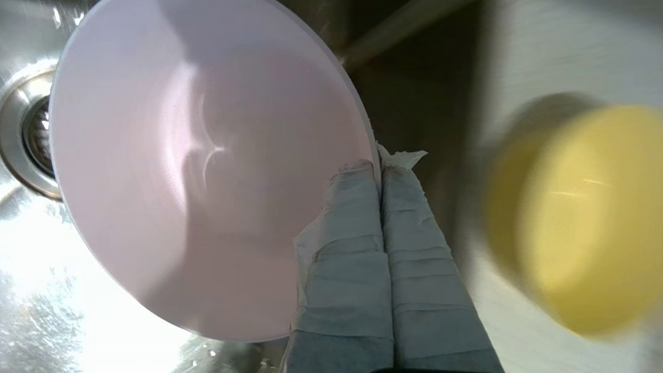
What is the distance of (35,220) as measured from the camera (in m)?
0.356

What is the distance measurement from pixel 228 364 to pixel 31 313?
18.0cm

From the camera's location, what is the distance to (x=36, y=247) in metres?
0.355

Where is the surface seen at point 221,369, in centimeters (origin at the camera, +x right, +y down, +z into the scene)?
(-10.8, 18.1, 38.9)

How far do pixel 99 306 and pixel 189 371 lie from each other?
10.4 cm

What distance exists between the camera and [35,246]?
1.165ft

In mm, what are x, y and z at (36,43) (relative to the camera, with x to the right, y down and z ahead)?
(-260, -126, 357)

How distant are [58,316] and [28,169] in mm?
134

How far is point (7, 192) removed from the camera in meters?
0.352

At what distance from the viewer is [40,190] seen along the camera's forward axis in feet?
1.174

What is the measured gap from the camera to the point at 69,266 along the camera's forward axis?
14.21 inches

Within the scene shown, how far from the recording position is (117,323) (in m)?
0.368

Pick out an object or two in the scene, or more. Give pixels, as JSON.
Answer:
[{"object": "pale-pink bowl", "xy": [198, 156]}, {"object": "pale-yellow bowl", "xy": [608, 218]}]

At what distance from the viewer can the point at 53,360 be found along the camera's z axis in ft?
1.158
